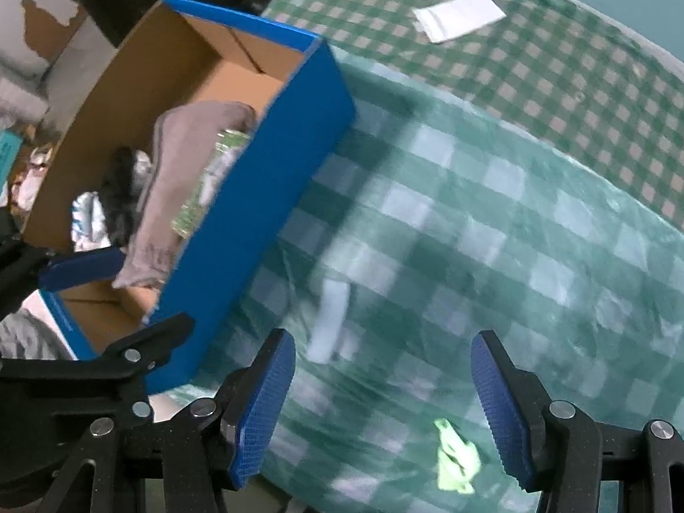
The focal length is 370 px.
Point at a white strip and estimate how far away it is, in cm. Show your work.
Location: (332, 319)
Edges: (318, 363), (339, 281)
Size in the image = sqrt((339 - 318)^2 + (363 - 281)^2) = 85 px
Actual size: about 6.8 cm
Depth = focal length * actual size / size in the image = 370 * 6.8 / 85 = 29.6 cm
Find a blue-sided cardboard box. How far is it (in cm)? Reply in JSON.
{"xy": [272, 183], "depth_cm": 25.4}
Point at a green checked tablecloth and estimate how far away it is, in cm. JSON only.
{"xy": [573, 247], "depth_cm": 27.3}
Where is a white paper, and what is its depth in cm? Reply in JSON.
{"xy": [459, 15], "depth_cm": 68.7}
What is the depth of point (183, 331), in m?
0.15
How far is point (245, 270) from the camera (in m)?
0.29
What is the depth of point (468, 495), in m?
0.25
